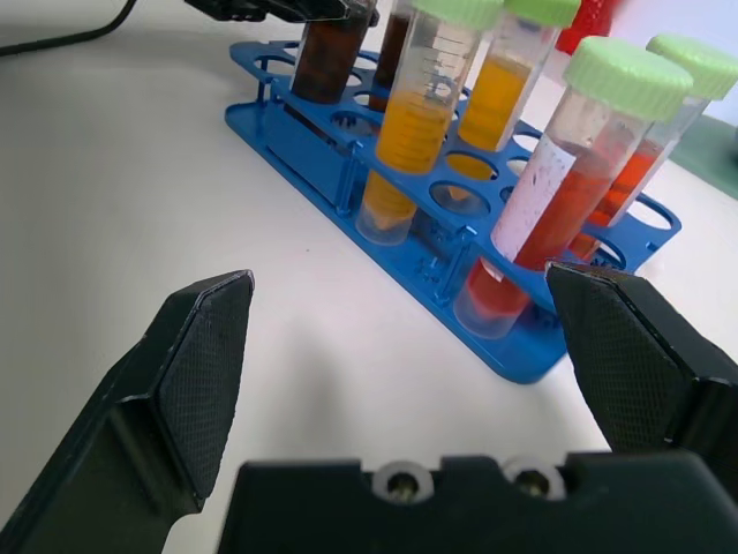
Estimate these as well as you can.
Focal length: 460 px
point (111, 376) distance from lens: 6.3 cm
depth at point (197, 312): 7.5 cm
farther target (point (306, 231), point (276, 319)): Point (306, 231)
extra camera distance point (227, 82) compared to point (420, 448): 15.9 cm
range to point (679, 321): 7.0 cm
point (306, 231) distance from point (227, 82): 15.9 cm
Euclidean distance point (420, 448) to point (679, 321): 10.8 cm
